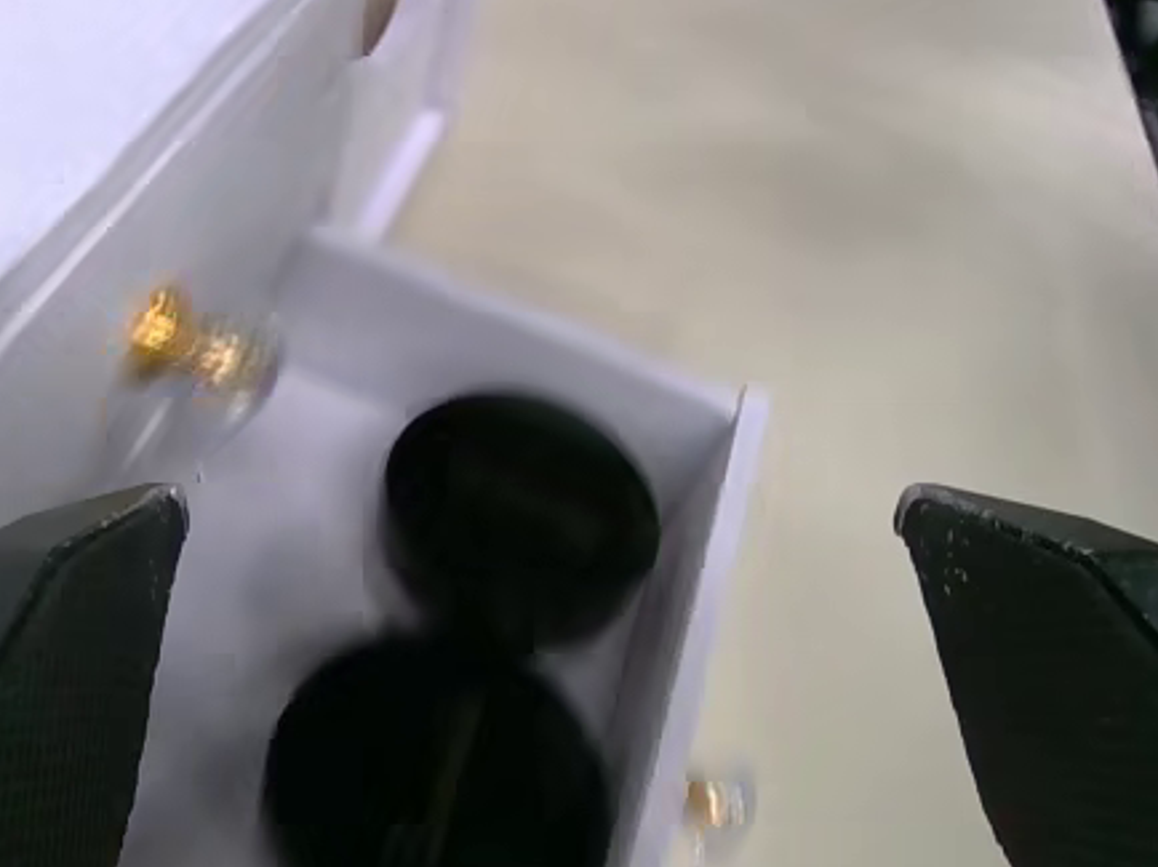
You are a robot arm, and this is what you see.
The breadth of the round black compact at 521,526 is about fifty-two millimetres.
